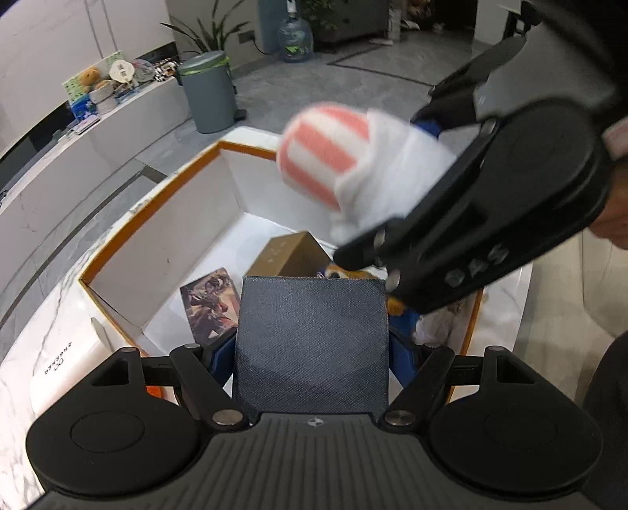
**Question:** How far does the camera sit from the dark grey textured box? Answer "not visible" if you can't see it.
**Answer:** 113 millimeters

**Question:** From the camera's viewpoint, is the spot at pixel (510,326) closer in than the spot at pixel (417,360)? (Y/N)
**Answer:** N

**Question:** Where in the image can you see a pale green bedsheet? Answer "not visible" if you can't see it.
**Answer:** not visible

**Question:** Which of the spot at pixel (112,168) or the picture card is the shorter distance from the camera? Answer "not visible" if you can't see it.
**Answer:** the picture card

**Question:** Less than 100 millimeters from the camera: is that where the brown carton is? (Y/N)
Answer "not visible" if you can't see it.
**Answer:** N

